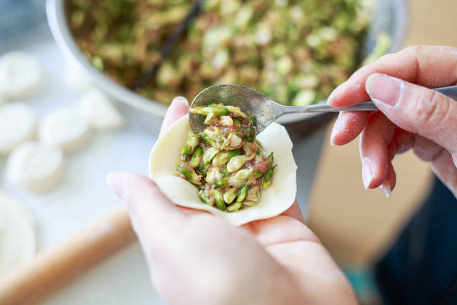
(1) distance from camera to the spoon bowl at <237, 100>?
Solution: 293 millimeters
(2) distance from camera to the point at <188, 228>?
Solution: 230 millimeters
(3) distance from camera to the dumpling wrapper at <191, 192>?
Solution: 277 millimeters
